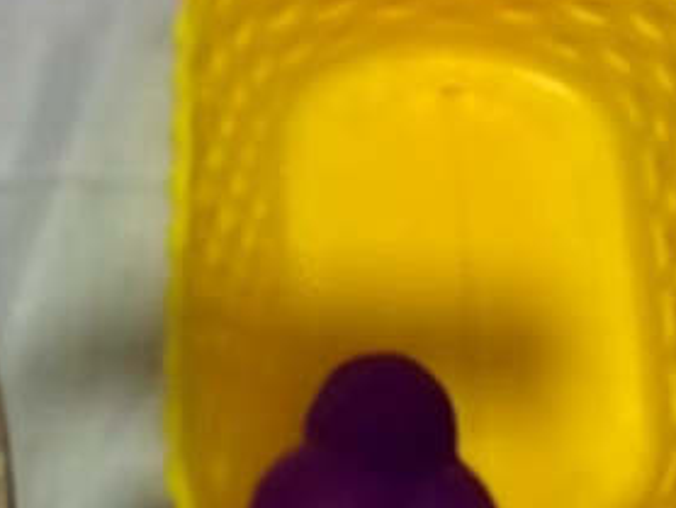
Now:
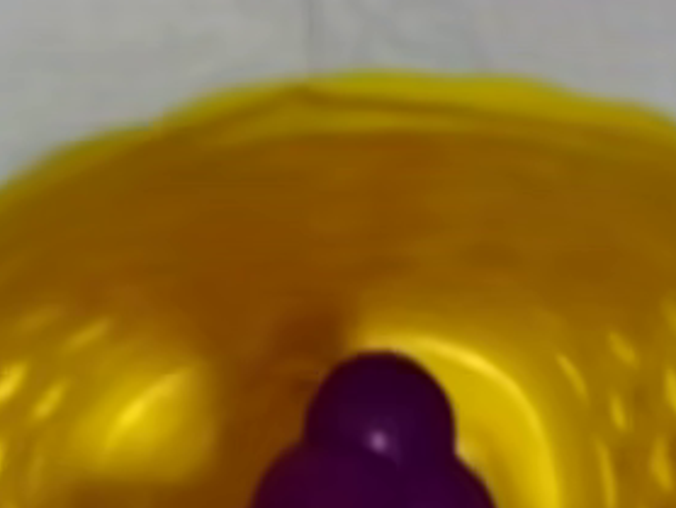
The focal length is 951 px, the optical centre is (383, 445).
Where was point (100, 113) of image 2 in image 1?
out of view
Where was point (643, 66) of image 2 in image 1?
out of view
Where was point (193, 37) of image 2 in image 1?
out of view
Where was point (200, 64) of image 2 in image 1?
out of view
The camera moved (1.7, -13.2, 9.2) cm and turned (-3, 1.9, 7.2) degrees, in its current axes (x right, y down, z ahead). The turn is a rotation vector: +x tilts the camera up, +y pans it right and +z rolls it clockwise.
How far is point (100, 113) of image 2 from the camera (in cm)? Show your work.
Match in image 1: out of view, so can't triangulate
Depth by eye ≈ 23.1 cm
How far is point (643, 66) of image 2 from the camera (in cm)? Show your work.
Match in image 1: out of view, so can't triangulate
Depth by eye ≈ 24.5 cm
